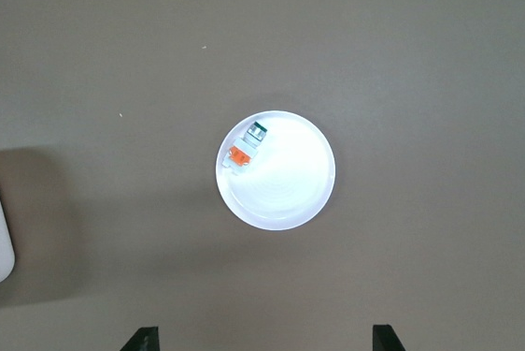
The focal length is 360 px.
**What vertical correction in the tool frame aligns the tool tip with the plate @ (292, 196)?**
0.7 in up

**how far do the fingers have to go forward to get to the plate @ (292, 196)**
16.6 in

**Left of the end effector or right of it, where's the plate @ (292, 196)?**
Right

